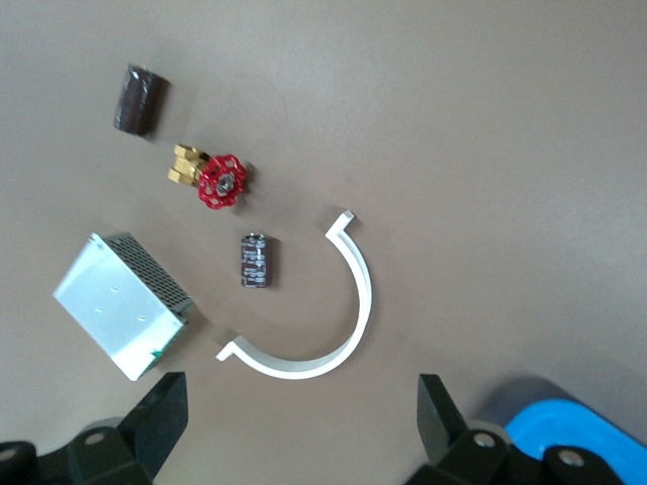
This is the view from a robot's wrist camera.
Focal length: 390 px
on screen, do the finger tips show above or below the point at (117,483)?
Above.

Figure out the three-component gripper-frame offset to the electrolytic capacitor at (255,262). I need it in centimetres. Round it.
6 cm left, then 3 cm up, then 20 cm forward.

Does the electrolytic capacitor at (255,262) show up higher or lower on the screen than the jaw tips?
Higher.

